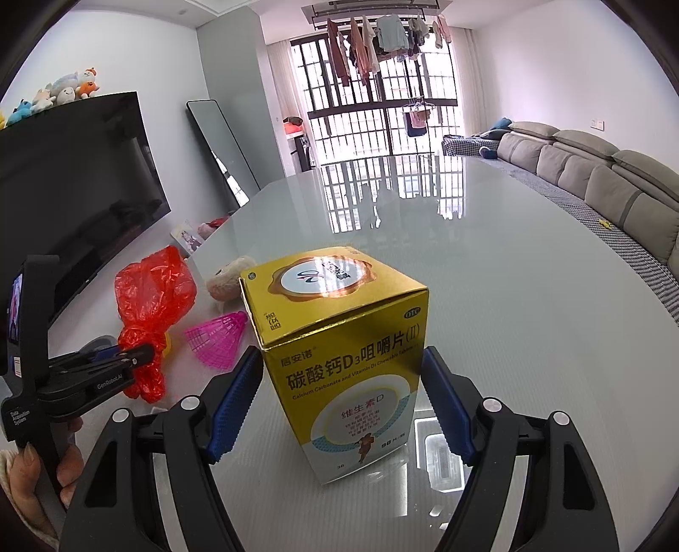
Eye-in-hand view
| point column 503, row 334 depth (from camera) | 205 mm |
| range delta point column 229, row 157 minus point column 518, row 297 | 1537 mm |
| farther from viewpoint point column 493, row 265 vs point column 215, row 111 | point column 215, row 111 |
| viewer distance to point column 393, row 235 | 393 mm |
| point column 363, row 303 / point column 493, row 265 distance | 277 mm |
